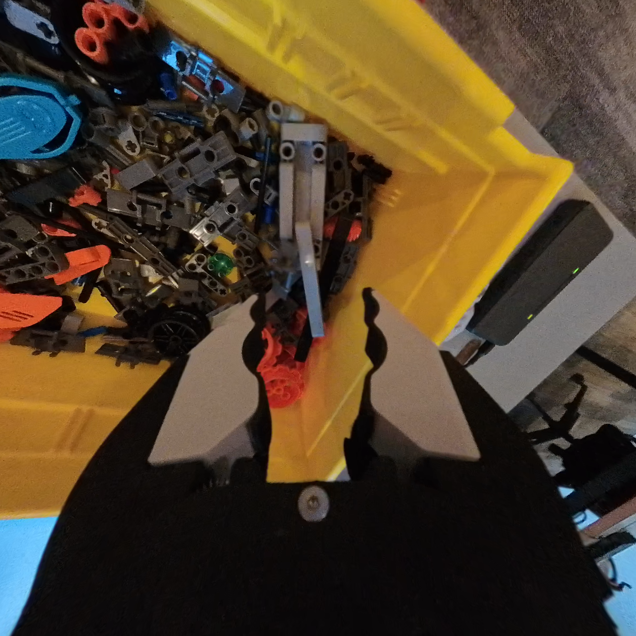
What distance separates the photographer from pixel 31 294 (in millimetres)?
146

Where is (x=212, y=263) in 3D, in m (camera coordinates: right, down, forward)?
(-0.066, -0.034, 0.168)

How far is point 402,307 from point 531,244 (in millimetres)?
174

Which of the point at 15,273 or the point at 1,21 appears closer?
the point at 1,21

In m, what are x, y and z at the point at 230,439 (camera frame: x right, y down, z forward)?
(-0.022, 0.030, 0.065)

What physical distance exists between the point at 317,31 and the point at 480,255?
0.092m

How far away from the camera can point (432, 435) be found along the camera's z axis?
0.066 meters

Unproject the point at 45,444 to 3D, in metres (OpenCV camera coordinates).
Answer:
(-0.138, 0.064, 0.135)

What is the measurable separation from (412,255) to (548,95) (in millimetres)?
1198

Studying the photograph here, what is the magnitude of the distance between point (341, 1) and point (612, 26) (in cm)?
138.2

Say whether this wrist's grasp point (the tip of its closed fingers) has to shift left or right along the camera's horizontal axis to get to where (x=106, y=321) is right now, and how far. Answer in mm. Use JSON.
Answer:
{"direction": "left", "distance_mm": 141}

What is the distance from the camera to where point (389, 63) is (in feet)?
0.241

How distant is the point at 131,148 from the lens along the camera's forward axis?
0.132m

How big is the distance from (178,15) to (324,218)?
95 millimetres

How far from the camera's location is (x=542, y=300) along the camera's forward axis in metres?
0.246

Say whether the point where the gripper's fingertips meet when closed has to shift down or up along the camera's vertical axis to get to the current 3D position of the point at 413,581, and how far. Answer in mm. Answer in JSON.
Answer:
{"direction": "down", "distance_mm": 54}

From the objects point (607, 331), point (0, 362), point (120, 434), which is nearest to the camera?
point (120, 434)

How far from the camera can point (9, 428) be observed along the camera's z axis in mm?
134

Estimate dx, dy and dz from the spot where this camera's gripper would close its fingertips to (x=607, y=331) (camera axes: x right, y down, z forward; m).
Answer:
(1.823, 0.100, 1.525)

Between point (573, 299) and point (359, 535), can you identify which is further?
point (573, 299)

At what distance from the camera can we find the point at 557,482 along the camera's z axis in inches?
64.52

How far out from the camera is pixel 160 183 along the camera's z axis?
14.2cm

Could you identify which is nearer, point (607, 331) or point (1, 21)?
point (1, 21)

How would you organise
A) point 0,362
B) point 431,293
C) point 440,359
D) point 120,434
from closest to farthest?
point 120,434 < point 440,359 < point 431,293 < point 0,362

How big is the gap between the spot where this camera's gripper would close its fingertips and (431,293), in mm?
62

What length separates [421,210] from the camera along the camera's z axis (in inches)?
5.52

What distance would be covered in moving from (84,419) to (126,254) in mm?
97
